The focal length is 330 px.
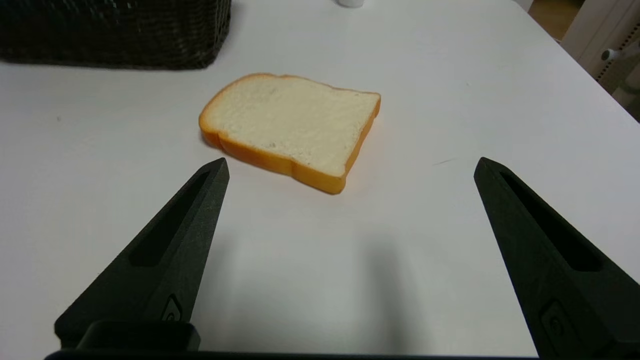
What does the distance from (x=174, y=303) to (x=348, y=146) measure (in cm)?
18.2

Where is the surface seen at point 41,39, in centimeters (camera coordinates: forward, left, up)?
(32.6, 28.4, 14.6)

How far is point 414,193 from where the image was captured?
0.808 feet

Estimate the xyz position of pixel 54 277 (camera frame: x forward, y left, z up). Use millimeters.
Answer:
(190, 157, -55)

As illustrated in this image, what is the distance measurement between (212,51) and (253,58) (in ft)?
0.152

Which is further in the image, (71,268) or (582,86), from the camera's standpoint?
(582,86)

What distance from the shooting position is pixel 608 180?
10.43 inches

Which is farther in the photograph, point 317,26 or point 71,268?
point 317,26

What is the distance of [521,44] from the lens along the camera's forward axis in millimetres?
430

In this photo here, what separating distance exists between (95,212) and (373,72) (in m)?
0.294

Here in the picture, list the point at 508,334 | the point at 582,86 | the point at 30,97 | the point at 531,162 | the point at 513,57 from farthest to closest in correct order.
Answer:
1. the point at 513,57
2. the point at 582,86
3. the point at 30,97
4. the point at 531,162
5. the point at 508,334

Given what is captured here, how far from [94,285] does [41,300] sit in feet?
0.521

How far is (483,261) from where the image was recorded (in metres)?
0.209

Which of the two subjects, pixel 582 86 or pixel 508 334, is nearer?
pixel 508 334

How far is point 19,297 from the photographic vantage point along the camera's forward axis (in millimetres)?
181

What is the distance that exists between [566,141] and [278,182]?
265mm

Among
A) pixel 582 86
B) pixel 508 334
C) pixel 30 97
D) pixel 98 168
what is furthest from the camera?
pixel 582 86

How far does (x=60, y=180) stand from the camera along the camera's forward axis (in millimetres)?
240

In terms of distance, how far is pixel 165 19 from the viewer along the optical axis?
30.5 cm

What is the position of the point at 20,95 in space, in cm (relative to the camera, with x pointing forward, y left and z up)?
(31.0, 29.0, 8.5)

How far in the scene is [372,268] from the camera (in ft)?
0.665

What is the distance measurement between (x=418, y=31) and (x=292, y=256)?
37.8 centimetres

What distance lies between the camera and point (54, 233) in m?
0.209
